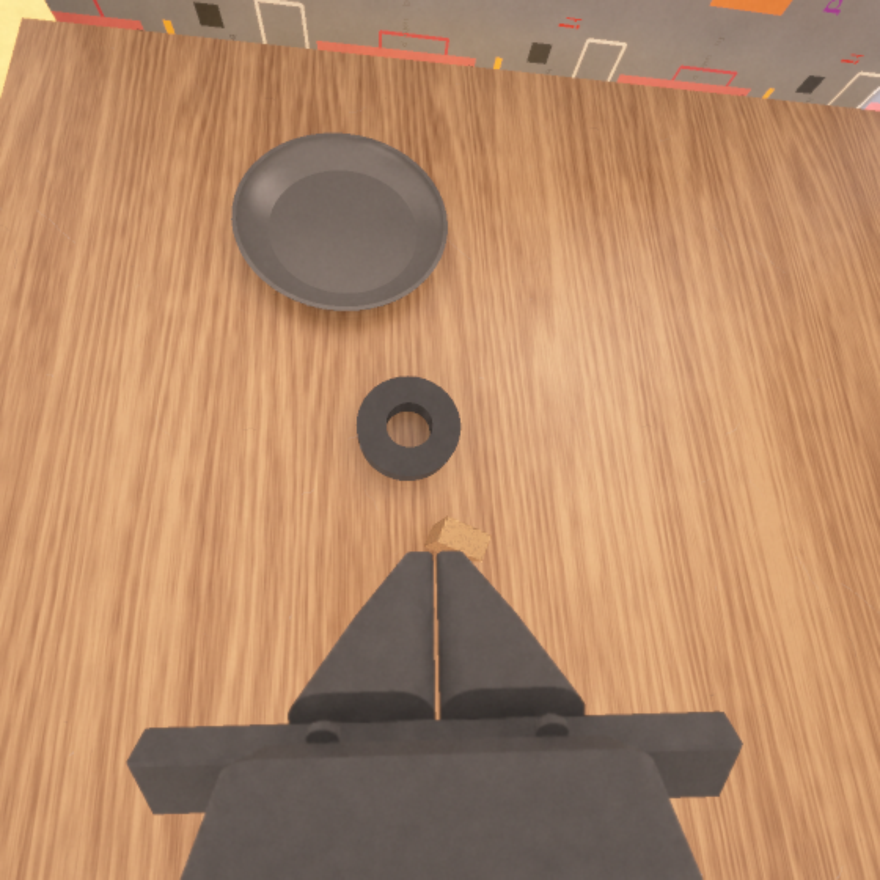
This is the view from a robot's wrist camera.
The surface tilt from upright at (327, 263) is 90 degrees.
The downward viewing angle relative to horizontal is 73 degrees.
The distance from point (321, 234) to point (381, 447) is 18 centimetres.
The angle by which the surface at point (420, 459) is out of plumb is 90 degrees.
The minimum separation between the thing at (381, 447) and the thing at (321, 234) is 6 centimetres.
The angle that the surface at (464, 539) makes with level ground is 0 degrees.
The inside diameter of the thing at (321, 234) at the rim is 16 centimetres.
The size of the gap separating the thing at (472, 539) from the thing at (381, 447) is 3 centimetres.
